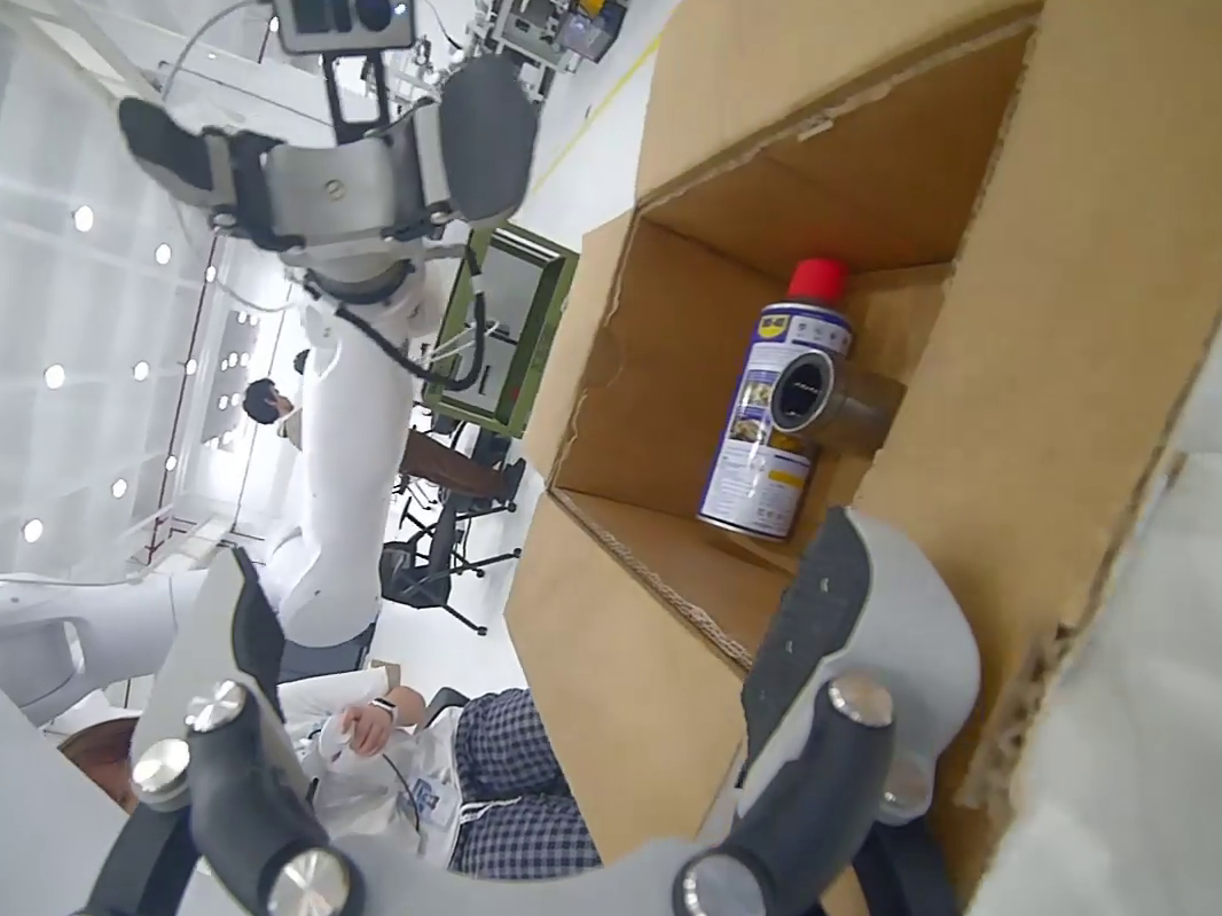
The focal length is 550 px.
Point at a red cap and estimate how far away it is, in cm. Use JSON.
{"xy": [817, 275], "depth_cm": 37.1}
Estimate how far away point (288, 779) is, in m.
0.077
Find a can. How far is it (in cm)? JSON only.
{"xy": [777, 404], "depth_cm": 34.2}
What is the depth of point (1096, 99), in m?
0.120
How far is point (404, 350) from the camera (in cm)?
38.1
